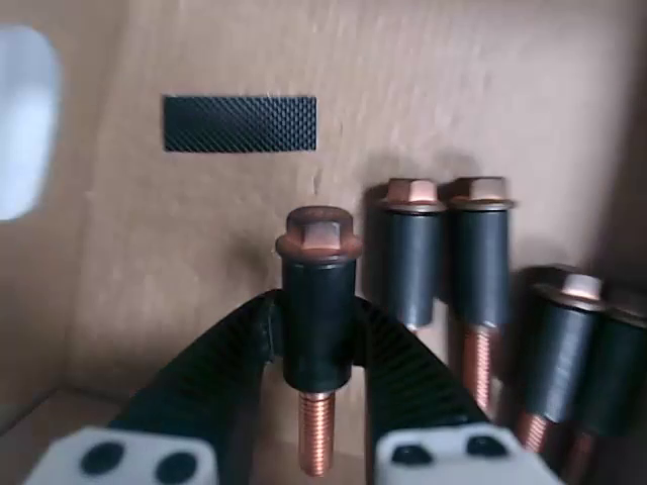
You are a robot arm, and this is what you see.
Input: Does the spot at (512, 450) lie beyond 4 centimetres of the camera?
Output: Yes.
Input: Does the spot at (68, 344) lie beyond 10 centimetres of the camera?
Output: Yes.
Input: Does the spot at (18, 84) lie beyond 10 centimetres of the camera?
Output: Yes.
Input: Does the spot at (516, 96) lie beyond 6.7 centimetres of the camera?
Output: Yes.
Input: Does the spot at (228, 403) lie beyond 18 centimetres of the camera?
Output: No.
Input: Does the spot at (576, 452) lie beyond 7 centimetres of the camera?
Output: Yes.
